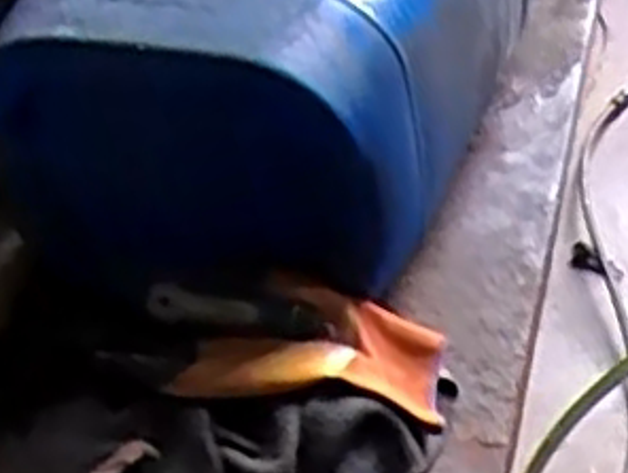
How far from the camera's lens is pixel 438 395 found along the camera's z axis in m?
0.824

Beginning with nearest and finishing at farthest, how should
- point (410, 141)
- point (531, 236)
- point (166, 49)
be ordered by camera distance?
1. point (166, 49)
2. point (410, 141)
3. point (531, 236)

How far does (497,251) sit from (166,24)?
30.9 cm

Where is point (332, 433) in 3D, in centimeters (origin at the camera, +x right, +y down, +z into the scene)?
(1.0, 11.3, 74.6)

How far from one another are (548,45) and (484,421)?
44.1cm

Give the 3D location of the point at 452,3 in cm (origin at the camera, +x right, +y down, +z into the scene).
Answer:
(9.6, -16.2, 89.4)

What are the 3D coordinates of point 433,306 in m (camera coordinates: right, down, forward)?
(0.080, 0.047, 0.865)

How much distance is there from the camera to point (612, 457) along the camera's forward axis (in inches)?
51.59

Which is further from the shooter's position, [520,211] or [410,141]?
[520,211]

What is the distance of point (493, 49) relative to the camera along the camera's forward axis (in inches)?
38.62

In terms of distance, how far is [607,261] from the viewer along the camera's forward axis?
1527mm

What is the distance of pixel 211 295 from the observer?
0.803 meters

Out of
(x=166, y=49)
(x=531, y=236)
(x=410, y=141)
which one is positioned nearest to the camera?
(x=166, y=49)

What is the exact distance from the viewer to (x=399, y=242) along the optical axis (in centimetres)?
87.2

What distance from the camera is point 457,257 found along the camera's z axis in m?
0.924

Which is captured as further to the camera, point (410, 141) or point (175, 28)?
point (410, 141)

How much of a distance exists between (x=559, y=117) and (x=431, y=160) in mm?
219

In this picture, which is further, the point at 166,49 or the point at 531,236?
the point at 531,236

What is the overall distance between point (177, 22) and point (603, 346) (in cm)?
80.8

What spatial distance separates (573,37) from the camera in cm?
115.6

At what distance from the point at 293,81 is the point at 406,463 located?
233 millimetres

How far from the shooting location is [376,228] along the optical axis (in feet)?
2.782

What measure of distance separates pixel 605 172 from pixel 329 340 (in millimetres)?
933
